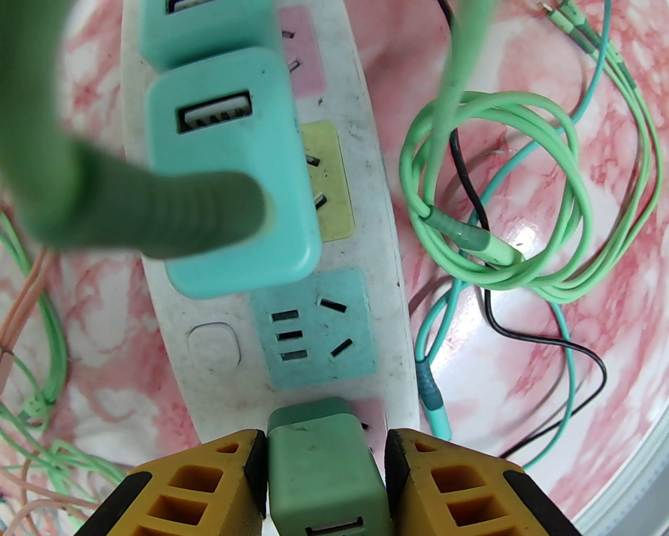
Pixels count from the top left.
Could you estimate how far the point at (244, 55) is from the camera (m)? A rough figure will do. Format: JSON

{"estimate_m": 0.05}

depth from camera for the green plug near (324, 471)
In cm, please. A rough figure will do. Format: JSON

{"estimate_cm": 7}

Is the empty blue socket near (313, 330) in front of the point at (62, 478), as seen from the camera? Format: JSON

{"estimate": true}

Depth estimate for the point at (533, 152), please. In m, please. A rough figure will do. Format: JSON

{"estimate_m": 0.12}

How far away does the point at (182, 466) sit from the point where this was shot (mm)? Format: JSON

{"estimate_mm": 66}

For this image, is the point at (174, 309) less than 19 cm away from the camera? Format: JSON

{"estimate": true}

